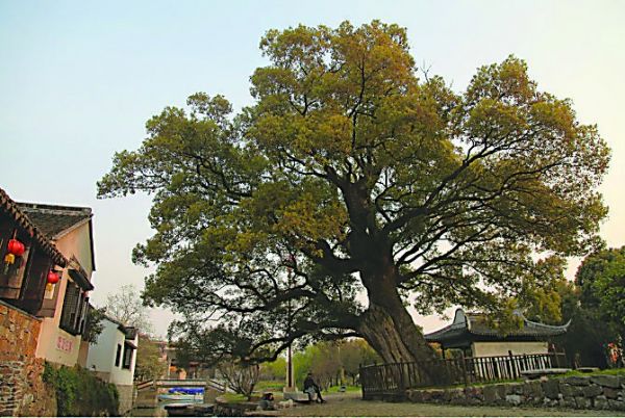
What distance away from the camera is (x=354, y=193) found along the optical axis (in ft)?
35.9

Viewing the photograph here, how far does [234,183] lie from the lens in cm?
1084

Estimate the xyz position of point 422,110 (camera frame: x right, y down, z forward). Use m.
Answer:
(2.20, -1.97, 8.43)

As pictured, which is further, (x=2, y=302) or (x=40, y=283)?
(x=40, y=283)

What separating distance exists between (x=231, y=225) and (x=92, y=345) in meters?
11.5

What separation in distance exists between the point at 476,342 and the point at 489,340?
21.2 inches

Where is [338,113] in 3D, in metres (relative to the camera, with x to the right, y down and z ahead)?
(0.56, -2.09, 9.24)

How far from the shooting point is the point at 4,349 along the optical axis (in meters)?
6.70

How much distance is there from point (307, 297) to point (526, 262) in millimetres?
6026

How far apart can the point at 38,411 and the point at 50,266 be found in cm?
279

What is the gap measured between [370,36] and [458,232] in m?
5.69

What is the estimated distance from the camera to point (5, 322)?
6.68m

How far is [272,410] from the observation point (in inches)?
387

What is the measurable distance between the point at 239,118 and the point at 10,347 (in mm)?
6860

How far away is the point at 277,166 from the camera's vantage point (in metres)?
10.2

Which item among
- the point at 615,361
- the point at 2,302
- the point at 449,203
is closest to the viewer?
the point at 2,302

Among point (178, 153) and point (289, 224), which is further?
point (178, 153)

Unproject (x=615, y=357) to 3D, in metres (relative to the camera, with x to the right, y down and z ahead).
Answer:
(13.40, 6.57, 18.69)

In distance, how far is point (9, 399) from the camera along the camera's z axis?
7004 mm

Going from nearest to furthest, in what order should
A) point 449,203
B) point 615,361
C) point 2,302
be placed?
point 2,302, point 449,203, point 615,361

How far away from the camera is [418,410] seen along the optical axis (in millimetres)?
7227

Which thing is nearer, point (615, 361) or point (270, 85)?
point (270, 85)

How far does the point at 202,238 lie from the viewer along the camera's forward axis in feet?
30.9
